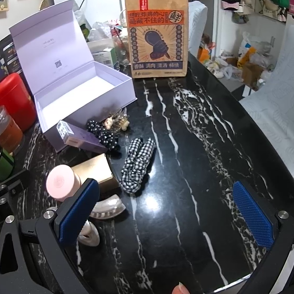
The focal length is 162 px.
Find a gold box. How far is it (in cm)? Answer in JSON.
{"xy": [96, 172], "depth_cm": 20.8}
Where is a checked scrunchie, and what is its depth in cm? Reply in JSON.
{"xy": [138, 162], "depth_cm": 22.9}
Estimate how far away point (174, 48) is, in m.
0.379
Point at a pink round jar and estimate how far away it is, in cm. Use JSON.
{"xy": [60, 185], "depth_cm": 17.0}
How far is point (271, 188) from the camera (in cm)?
21.0
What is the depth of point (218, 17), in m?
1.537
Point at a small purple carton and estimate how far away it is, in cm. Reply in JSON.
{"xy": [77, 135], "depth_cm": 22.2}
